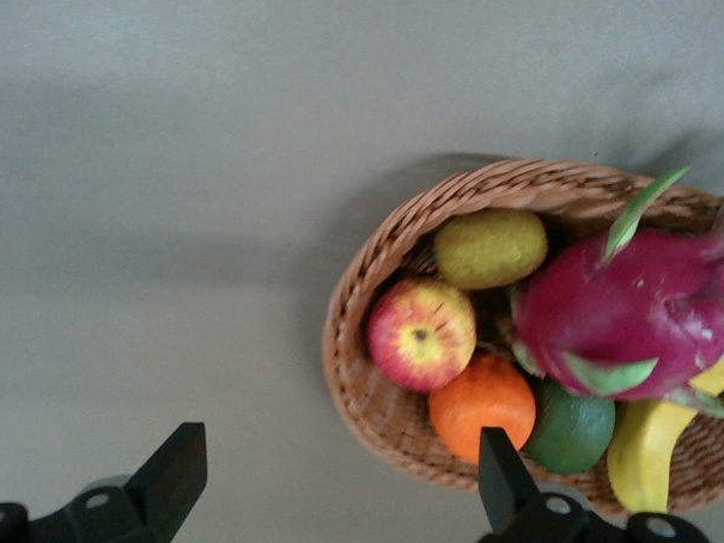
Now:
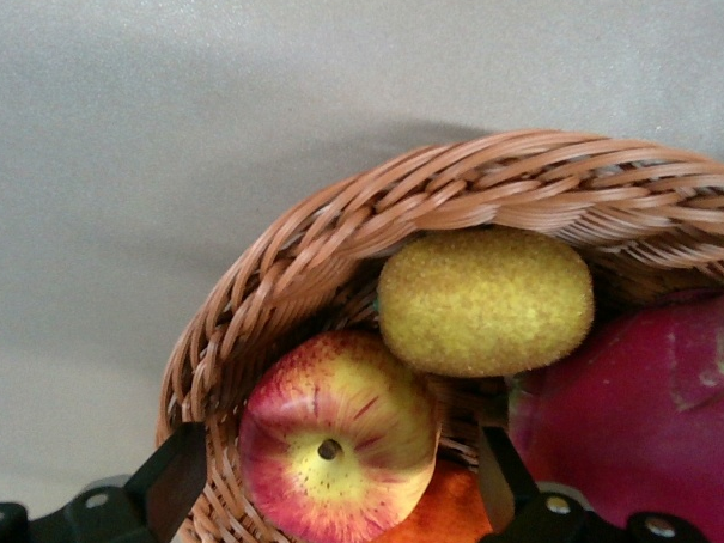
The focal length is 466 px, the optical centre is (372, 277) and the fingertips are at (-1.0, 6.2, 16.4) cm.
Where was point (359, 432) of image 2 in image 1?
[435, 322]
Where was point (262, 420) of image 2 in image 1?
[383, 324]
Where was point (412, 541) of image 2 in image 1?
[468, 387]
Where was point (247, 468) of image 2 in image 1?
[377, 351]
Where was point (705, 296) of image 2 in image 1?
[605, 228]
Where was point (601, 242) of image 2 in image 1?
[549, 209]
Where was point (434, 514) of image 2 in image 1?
[478, 375]
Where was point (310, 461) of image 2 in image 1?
[412, 342]
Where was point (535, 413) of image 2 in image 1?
[525, 301]
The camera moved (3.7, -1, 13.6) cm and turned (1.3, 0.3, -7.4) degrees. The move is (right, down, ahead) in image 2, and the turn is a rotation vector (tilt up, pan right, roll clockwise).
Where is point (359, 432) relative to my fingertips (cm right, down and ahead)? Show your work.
Match in image 1: (435, 322)
Lens distortion: small
Without the rotation = (435, 322) rotated by (-1.3, -0.3, 7.4) degrees = (426, 340)
Shift in y = 340 − 432 = -92 px
Pixels from centre = 340 − 277 = 63 px
Depth = (focal length × move down − pixels from centre × move ahead) ÷ shift = (466 × (-1) − 63 × 13.6) ÷ (-92) = (-466 − 856.8) ÷ (-92) = -1322.8 ÷ (-92) = 14.4 cm
Right of the camera = (x − centre x) × depth ÷ focal length = (359 − 372) × 14.4 ÷ 466 = -0.4 cm
Down from the camera = (y − centre y) × depth ÷ focal length = (432 − 277) × 14.4 ÷ 466 = 4.8 cm
From the fingertips = (right, down, depth) − fingertips = (-0.4, 4.8, 14.4) − (-1.0, 6.2, 16.4) = (0.6, -1.4, -2.0) cm
Is that point where the fingertips would close? maybe
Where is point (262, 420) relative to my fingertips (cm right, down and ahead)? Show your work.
Match in image 1: (383, 324)
Lens distortion: small
Without the rotation = (383, 324) rotated by (-1.3, -0.3, 7.4) degrees = (374, 336)
Shift in x = 374 − 262 = 112 px
Pixels from centre = 374 − 372 = 2 px
Depth = (focal length × move right − pixels from centre × move ahead) ÷ shift = (466 × 3.7 − 2 × 13.6) ÷ 112 = (1724.2 − 27.2) ÷ 112 = 1697 ÷ 112 = 15.2 cm
Right of the camera = (x − centre x) × depth ÷ focal length = (262 − 372) × 15.2 ÷ 466 = -3.6 cm
Down from the camera = (y − centre y) × depth ÷ focal length = (420 − 277) × 15.2 ÷ 466 = 4.7 cm
From the fingertips = (right, down, depth) − fingertips = (-3.6, 4.7, 15.2) − (-1.0, 6.2, 16.4) = (-2.6, -1.5, -1.2) cm
Is that point where the fingertips would close? maybe
